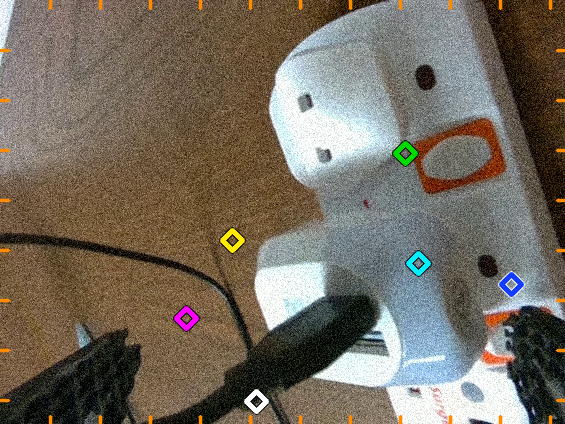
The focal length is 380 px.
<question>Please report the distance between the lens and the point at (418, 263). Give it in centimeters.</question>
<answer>8.6 cm</answer>
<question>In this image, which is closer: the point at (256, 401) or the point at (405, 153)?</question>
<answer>the point at (256, 401)</answer>
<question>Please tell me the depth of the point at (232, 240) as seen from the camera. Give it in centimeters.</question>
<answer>23.4 cm</answer>
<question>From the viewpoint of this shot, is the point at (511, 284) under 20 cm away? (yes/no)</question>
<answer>yes</answer>
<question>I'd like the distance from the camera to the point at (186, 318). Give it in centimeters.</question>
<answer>31.9 cm</answer>
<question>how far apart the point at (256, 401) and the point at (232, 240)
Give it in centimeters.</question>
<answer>16.5 cm</answer>
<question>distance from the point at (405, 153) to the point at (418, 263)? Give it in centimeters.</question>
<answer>3.5 cm</answer>
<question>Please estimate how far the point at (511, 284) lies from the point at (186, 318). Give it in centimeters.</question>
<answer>26.9 cm</answer>
